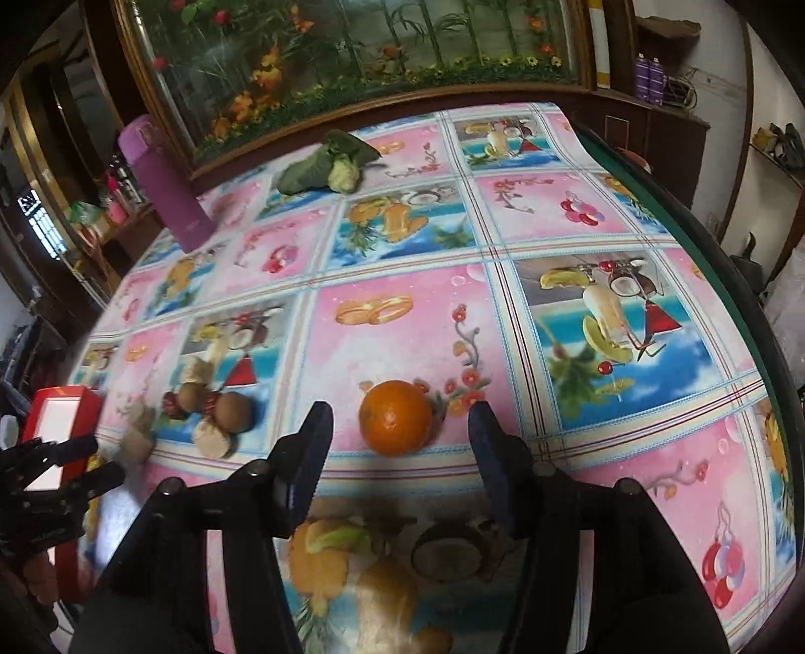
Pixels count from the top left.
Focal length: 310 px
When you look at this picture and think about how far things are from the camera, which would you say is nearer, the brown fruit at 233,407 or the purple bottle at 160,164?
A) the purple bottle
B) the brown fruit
B) the brown fruit
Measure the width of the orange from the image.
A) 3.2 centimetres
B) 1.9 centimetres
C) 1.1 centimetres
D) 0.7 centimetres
A) 3.2 centimetres
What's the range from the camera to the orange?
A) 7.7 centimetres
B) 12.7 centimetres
B) 12.7 centimetres
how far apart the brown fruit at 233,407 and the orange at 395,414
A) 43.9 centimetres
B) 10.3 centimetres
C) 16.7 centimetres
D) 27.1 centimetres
B) 10.3 centimetres
